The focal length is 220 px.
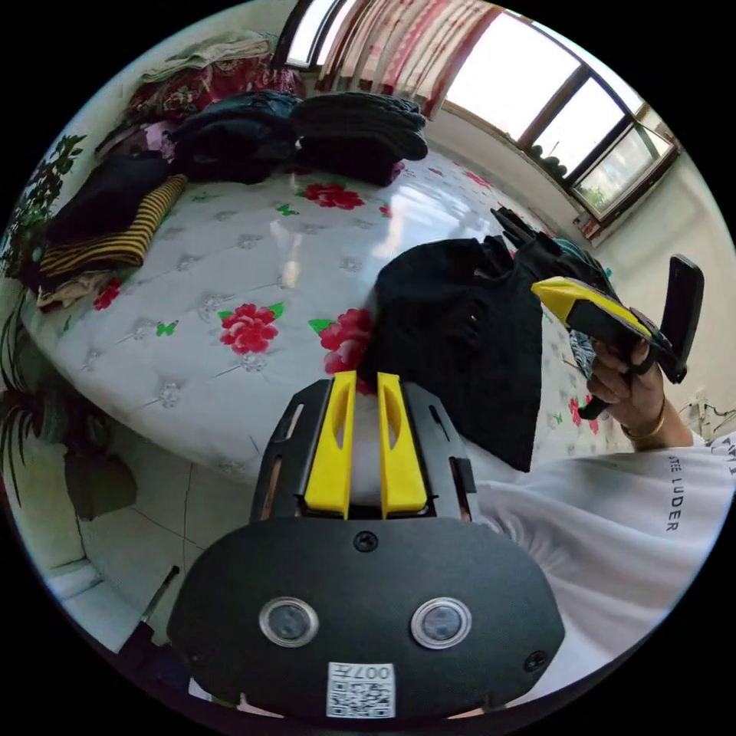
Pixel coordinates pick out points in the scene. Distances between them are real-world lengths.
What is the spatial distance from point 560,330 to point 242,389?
987 millimetres

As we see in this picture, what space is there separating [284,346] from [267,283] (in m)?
0.14

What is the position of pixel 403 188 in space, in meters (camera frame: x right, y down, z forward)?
(0.121, -0.691, 0.624)

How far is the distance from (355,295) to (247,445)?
303mm

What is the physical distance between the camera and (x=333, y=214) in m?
0.45

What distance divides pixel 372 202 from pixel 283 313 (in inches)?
18.59

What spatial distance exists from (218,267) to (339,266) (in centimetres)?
24.0

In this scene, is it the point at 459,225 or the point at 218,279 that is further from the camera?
the point at 459,225

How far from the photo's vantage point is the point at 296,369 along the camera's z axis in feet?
1.00

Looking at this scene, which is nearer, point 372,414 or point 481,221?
point 372,414

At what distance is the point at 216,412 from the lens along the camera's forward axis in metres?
0.25

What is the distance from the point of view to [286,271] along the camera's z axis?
358 mm

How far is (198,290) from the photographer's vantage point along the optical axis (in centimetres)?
29.5

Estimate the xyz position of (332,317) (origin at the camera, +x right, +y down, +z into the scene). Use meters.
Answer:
(-0.065, -0.094, 0.352)

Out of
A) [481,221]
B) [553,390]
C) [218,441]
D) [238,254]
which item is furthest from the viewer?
[481,221]

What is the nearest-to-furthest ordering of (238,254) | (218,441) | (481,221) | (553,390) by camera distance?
(218,441) → (238,254) → (553,390) → (481,221)

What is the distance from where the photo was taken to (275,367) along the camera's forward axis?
295mm

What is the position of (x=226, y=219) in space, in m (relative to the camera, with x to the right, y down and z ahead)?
(-0.341, -0.362, 0.361)

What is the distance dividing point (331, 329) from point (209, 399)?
215mm

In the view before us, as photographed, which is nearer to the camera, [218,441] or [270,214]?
[218,441]

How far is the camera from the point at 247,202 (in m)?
0.40

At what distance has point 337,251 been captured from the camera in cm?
40.8

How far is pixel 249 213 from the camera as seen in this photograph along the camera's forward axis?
38.5 cm
